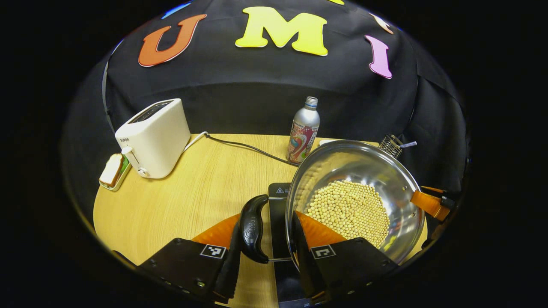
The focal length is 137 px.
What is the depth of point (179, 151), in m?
0.311
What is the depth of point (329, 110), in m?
0.524
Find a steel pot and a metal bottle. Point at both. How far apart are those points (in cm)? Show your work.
Steel pot: at (363, 166), depth ≈ 21.3 cm
Metal bottle: at (303, 130), depth ≈ 27.5 cm
Gap in the image plane ≈ 13.4 cm
Depth gap = 27.5 − 21.3 = 6.2 cm
Total distance = √(gap in the image plane² + depth gap²) = √(13.4² + 6.2²) = 14.8 cm
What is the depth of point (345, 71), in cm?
40.0
